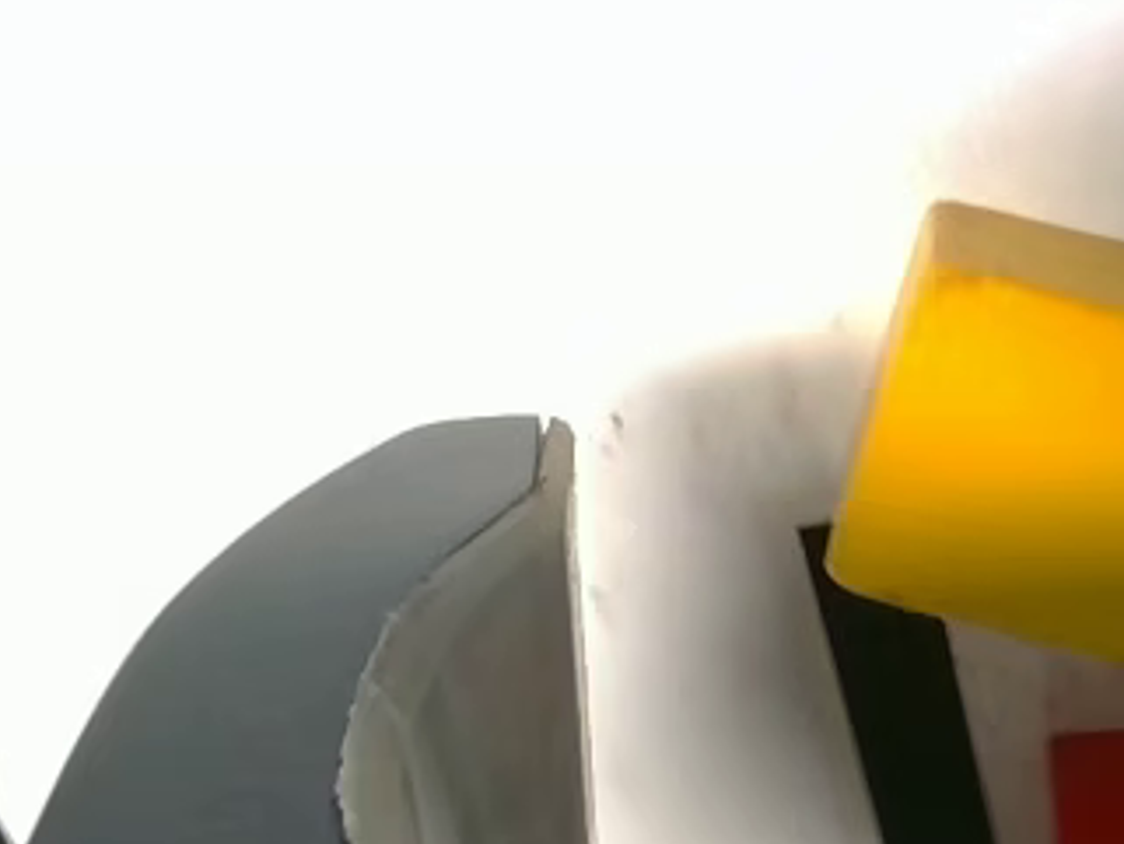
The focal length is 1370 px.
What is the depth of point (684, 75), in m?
0.182
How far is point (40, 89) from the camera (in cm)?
20.5
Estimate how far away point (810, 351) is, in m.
0.193
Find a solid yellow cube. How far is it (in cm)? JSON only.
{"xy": [1083, 390], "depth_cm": 14.6}
